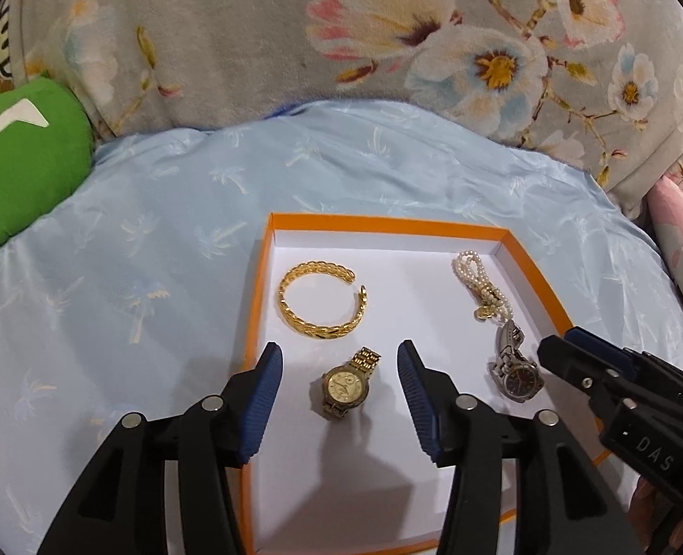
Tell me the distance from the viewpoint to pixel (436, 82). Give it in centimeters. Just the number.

31.1

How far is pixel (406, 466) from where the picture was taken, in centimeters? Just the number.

11.7

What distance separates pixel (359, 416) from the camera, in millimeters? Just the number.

135

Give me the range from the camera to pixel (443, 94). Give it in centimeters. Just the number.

32.6

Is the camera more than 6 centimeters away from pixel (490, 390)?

Yes

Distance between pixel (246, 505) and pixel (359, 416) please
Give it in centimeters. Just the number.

7.4

